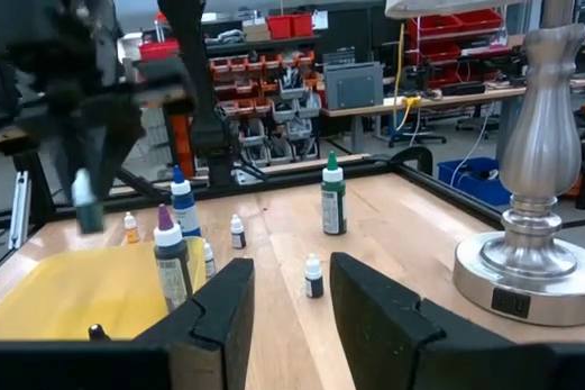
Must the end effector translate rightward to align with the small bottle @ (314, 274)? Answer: yes
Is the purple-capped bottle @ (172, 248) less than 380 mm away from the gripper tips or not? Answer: yes
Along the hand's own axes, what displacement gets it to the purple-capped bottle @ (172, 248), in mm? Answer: 95 mm left, then 110 mm down, then 221 mm forward
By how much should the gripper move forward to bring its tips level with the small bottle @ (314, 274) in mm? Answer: approximately 244 mm
